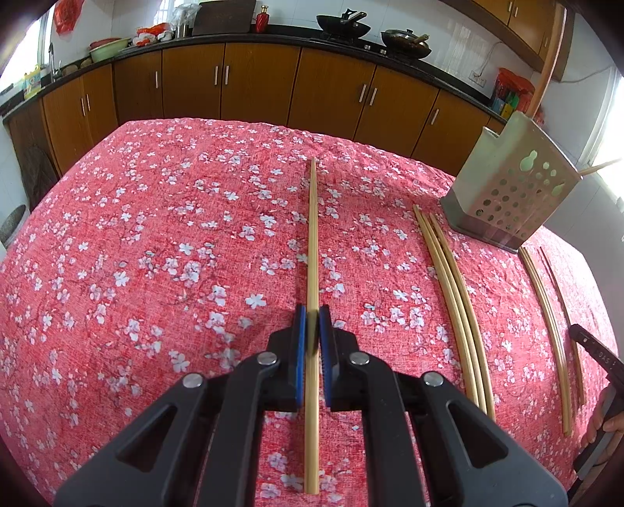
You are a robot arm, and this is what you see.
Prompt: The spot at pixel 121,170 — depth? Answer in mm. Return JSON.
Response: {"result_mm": 177}

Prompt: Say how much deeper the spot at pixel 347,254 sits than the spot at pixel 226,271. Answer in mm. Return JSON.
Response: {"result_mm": 28}

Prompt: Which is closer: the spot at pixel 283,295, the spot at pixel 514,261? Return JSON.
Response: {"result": "spot at pixel 283,295"}

